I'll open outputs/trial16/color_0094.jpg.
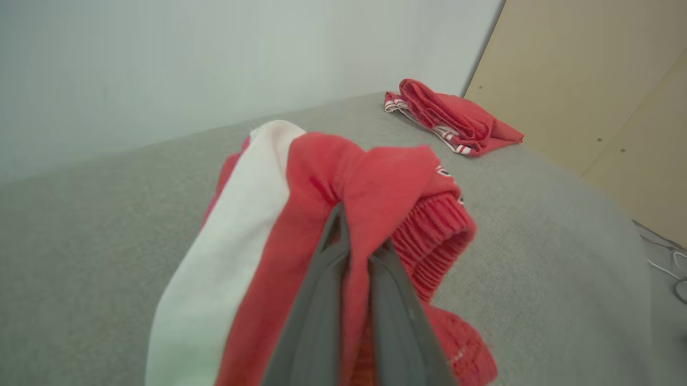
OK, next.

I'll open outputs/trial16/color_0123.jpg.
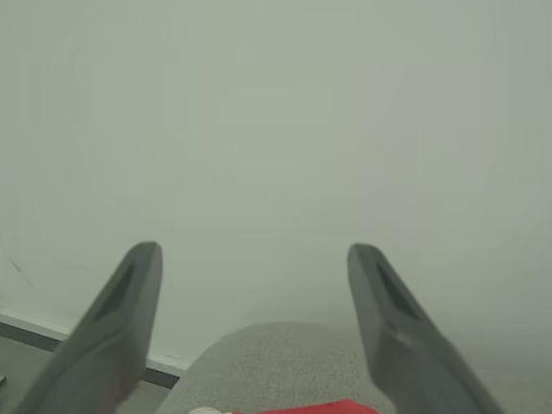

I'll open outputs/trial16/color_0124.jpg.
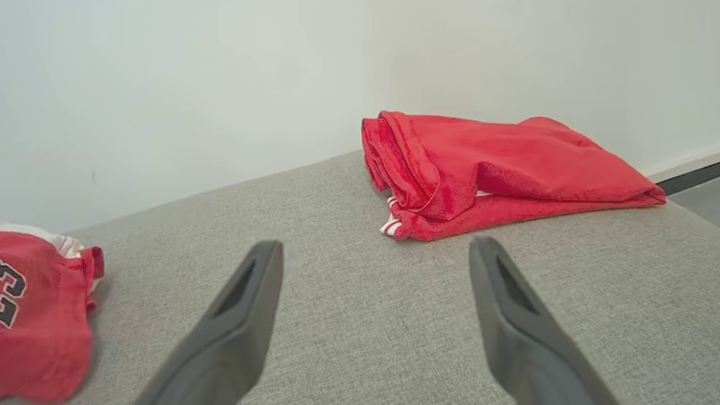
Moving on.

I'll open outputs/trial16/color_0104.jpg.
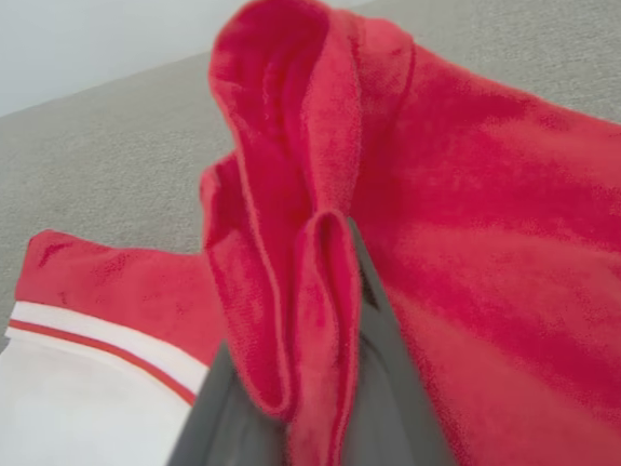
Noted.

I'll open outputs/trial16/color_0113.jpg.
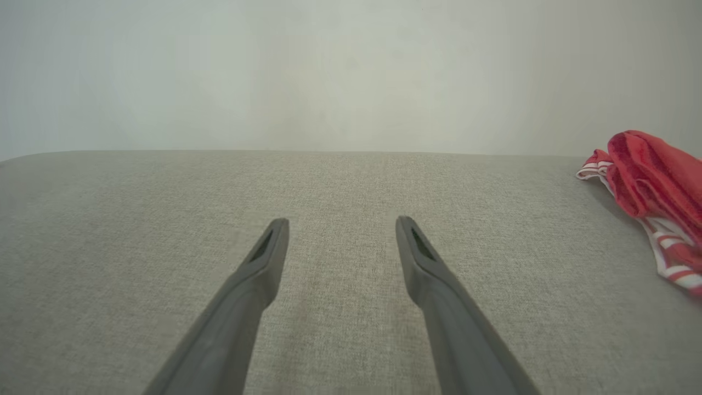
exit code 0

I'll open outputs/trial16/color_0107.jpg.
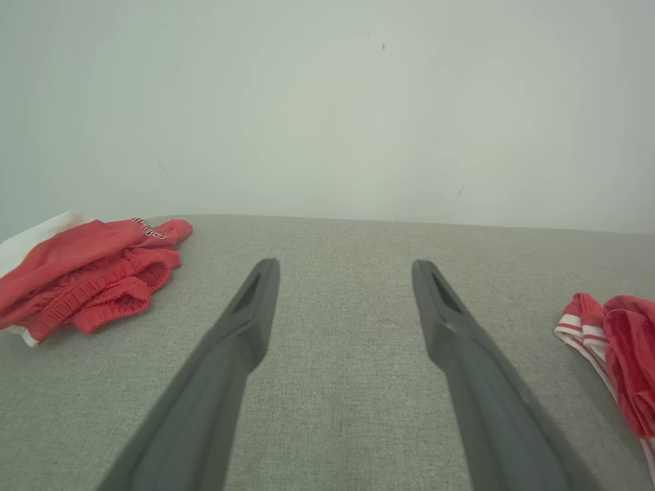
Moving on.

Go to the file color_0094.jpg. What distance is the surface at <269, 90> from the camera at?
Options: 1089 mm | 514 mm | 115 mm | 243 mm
514 mm
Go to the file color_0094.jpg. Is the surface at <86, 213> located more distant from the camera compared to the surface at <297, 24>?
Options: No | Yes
No
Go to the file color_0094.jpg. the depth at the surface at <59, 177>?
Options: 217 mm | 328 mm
217 mm
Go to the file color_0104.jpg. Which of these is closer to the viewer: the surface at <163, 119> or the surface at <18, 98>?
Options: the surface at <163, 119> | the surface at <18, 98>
the surface at <163, 119>
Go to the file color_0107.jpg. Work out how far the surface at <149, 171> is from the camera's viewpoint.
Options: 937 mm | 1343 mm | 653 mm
653 mm
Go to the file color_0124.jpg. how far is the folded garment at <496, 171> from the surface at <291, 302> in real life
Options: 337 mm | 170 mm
170 mm
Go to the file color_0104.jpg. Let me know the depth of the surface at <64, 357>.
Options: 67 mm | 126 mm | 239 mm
239 mm
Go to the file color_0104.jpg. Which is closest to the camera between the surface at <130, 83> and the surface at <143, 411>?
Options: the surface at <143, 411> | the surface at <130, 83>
the surface at <143, 411>
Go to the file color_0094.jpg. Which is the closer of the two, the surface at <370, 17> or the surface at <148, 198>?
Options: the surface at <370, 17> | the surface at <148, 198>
the surface at <148, 198>
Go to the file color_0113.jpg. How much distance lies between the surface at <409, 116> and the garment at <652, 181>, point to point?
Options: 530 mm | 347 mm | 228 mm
347 mm
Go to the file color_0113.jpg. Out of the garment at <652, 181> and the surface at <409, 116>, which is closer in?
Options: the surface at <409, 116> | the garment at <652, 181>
the garment at <652, 181>
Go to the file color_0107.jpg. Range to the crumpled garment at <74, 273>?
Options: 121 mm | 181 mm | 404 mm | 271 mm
271 mm
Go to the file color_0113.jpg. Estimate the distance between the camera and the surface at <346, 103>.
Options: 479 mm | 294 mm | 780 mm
479 mm
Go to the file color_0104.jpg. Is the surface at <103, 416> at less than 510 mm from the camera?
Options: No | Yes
Yes
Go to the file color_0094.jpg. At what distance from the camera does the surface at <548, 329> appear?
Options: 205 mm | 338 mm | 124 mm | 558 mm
205 mm
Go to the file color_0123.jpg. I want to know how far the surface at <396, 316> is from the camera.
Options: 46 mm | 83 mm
83 mm
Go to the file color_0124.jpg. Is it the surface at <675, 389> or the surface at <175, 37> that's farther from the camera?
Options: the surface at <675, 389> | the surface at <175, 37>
the surface at <175, 37>
